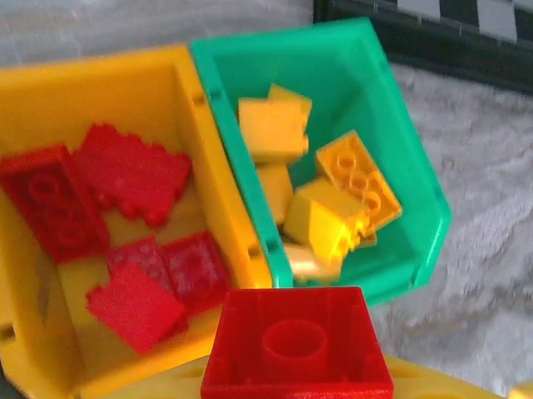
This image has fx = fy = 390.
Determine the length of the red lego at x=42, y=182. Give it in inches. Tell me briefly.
Maybe 2.6 in.
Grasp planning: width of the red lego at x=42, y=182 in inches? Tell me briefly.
Maybe 1.4 in.
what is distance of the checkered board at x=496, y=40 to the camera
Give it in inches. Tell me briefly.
Around 13.1 in.
